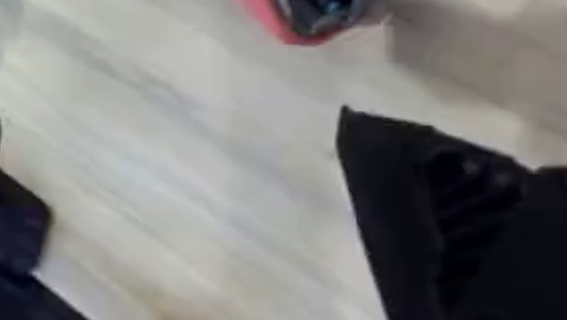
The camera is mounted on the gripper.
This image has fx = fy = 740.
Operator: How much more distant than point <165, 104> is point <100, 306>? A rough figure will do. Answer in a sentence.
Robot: How much farther point <100, 306> is than point <165, 104> from the camera: 0.08 m.
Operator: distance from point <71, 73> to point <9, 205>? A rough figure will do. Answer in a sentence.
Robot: Between point <71, 73> and point <9, 205>, the distance is 0.13 m.
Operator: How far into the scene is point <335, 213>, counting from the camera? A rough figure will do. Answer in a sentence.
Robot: The depth of point <335, 213> is 0.48 m.
